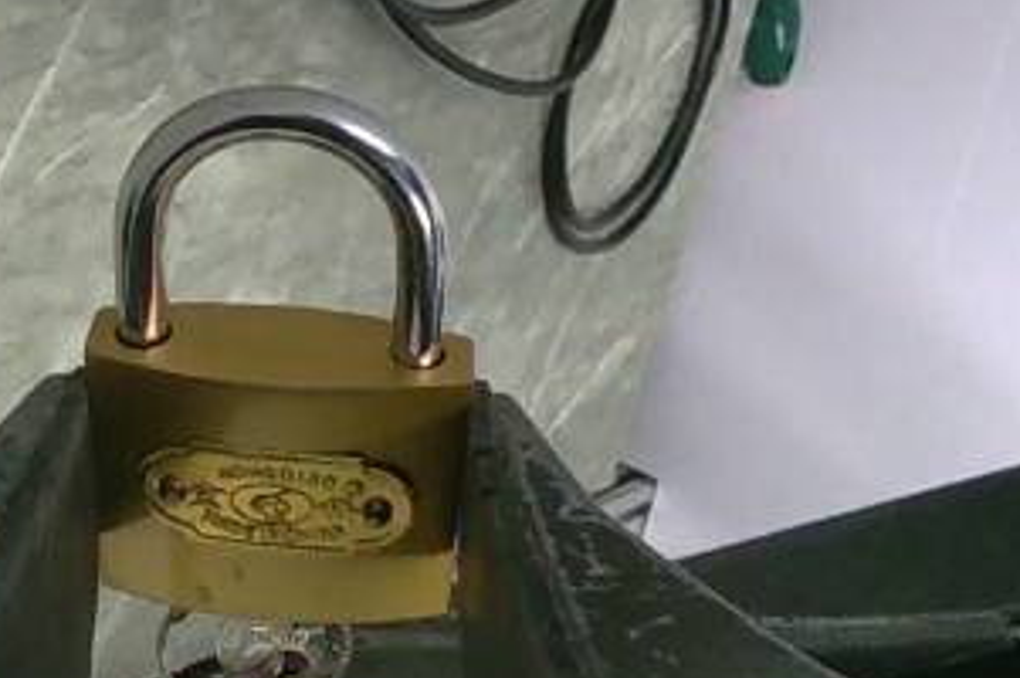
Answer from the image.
the green screwdriver camera range = 744 mm
the padlock est. width = 36 mm
the padlock camera range = 135 mm
